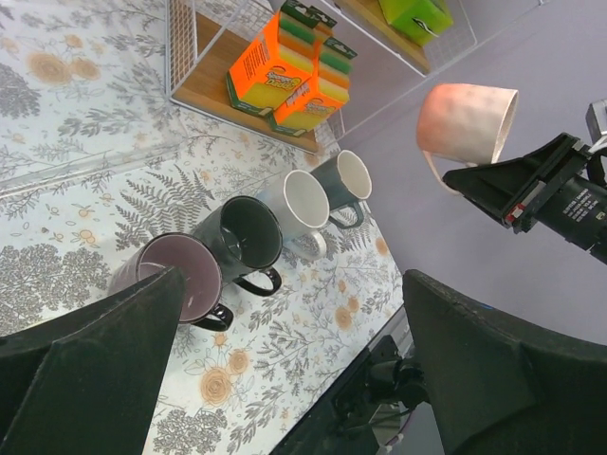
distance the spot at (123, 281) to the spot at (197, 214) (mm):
163
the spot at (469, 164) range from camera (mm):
418
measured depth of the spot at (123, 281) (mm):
351
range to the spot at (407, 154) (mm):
758
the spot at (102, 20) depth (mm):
490
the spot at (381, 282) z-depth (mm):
739
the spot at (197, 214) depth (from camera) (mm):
495
